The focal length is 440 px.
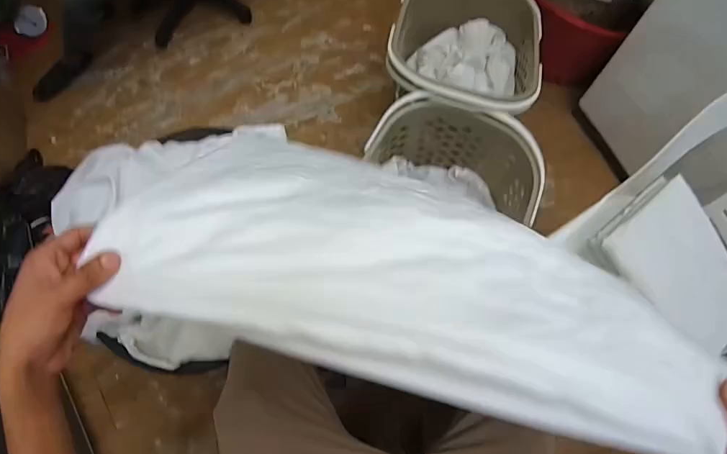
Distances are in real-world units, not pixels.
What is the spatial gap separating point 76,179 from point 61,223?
0.270 feet

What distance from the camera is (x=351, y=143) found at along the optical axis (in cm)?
120.3

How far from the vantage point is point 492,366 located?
0.840ft

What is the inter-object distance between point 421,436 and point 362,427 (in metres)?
0.141

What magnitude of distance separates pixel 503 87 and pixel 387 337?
2.835 feet

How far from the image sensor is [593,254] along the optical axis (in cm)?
60.4

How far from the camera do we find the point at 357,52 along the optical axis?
1.352 metres

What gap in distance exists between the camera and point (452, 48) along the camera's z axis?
1.017m

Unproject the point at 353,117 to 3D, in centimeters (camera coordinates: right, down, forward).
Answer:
(-3.0, -31.5, 124.2)

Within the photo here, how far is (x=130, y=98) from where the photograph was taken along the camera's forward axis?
4.092ft

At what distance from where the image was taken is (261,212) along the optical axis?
13.55 inches

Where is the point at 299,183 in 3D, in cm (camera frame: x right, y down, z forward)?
(-5.9, -4.1, 40.5)

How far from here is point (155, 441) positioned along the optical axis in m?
0.909

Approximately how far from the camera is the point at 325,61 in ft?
4.374

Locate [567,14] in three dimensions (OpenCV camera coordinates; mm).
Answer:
(562, -633, 1065)
